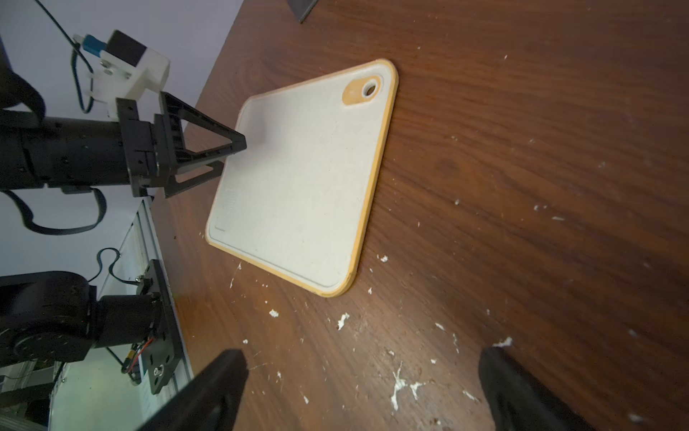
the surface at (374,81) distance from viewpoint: 219 millimeters
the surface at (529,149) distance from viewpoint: 140 millimeters
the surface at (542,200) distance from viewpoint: 131 millimeters
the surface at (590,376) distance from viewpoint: 107 millimeters
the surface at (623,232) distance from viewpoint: 111 millimeters
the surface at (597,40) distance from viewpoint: 134 millimeters
